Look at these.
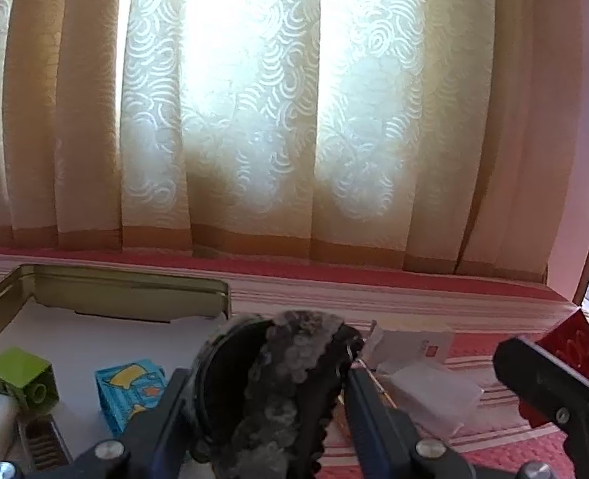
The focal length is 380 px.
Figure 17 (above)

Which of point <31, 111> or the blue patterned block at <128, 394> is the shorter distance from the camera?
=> blue patterned block at <128, 394>
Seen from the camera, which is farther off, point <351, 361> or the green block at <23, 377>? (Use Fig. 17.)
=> green block at <23, 377>
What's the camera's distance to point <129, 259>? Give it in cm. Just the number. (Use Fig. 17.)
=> 45.3
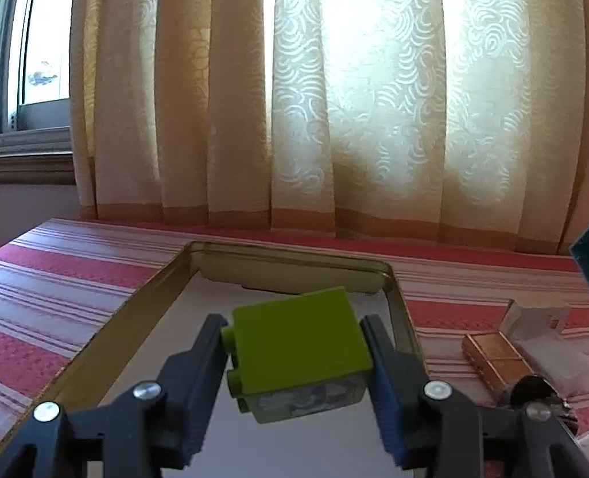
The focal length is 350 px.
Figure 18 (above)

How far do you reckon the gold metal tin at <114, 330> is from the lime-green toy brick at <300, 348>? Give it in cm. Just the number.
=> 16.3
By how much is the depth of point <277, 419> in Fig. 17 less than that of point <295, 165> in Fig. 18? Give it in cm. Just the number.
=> 37.2
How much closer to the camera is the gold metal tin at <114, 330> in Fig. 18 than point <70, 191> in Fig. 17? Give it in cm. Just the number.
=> 21.2
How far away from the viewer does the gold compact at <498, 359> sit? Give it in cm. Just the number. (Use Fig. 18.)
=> 23.8
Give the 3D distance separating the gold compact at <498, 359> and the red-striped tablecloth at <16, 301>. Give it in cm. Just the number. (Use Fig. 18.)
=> 45.5
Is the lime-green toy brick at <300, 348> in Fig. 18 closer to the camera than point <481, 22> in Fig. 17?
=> yes
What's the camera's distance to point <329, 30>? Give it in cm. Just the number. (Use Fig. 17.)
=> 44.6
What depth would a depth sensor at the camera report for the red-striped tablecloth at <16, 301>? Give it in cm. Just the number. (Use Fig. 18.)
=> 27.4
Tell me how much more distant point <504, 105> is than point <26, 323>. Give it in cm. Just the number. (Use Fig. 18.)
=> 16.7
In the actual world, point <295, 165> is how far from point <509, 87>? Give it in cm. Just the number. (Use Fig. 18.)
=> 33.8
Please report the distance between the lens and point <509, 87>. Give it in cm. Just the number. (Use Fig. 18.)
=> 40.3
